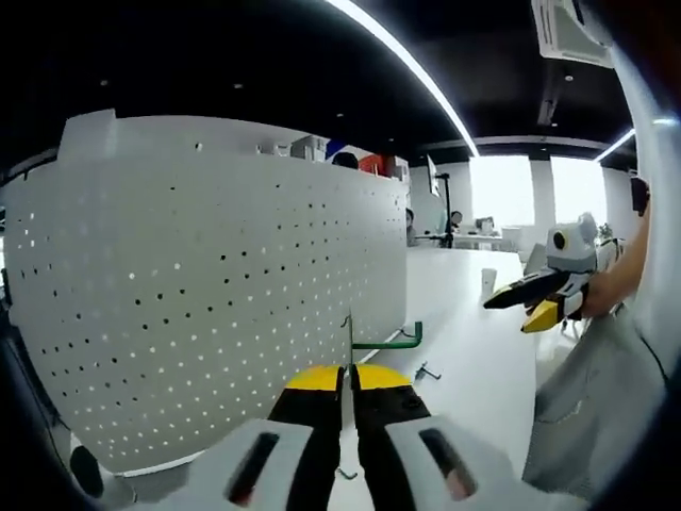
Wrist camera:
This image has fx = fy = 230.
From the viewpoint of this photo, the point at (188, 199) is 7 in away.
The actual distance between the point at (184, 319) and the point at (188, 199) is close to 5 in.
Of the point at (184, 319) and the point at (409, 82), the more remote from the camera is the point at (409, 82).
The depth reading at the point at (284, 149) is 99 in.
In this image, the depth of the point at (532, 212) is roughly 152 in.
